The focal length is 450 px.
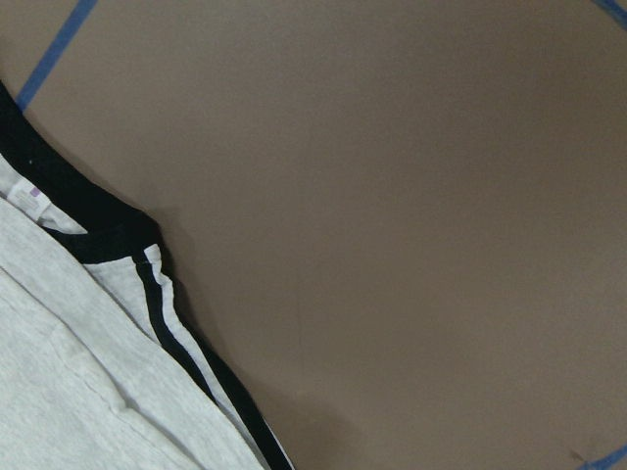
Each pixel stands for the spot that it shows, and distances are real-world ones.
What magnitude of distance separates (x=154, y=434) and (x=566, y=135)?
0.988 feet

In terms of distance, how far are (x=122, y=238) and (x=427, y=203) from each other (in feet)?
0.604

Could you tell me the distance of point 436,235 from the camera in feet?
0.826

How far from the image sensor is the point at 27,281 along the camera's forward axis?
30.2cm

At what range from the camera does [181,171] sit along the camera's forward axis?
10.88 inches

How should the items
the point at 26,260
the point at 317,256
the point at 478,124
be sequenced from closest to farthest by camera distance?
the point at 478,124
the point at 317,256
the point at 26,260

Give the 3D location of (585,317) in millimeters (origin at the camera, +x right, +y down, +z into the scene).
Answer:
(145, 45, 242)

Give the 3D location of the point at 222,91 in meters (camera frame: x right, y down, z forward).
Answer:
(-0.054, -0.084, 0.266)

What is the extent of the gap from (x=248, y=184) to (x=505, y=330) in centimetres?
16.8

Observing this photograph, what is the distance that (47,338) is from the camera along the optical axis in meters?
0.302

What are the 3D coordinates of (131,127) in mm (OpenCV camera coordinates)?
(-113, -65, 279)

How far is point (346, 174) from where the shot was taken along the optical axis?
0.258 metres

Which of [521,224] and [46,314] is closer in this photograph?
[521,224]

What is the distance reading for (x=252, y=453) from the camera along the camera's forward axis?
0.904 ft

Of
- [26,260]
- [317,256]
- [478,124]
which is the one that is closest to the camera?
[478,124]

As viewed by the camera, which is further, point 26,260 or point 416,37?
point 26,260

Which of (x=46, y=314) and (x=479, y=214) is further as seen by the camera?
(x=46, y=314)

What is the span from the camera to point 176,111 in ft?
0.895

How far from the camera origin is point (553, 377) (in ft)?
0.813

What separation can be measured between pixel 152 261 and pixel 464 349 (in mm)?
190

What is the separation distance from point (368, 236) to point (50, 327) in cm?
21.9

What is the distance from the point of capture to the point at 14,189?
29.8cm

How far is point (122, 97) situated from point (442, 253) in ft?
0.696
